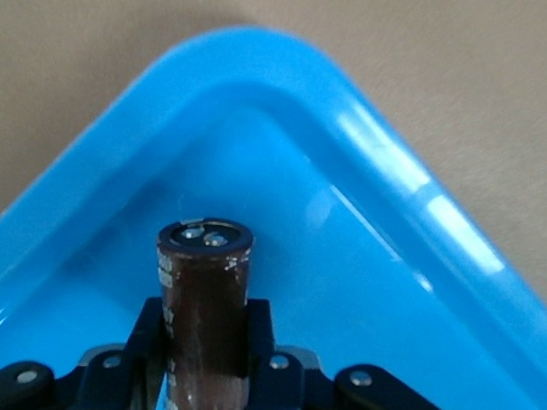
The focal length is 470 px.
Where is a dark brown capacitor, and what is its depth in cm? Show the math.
Location: (202, 324)
Endpoints: (166, 327), (246, 327)
Size in the image = 246 - 166 = 80 px
Actual size ≈ 2.4 cm
Distance from the camera = focal length · actual size / size in the image = 470 · 2.4 / 80 = 14.1 cm
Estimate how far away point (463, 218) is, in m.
0.132
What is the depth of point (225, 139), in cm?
15.6
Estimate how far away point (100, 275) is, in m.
0.168
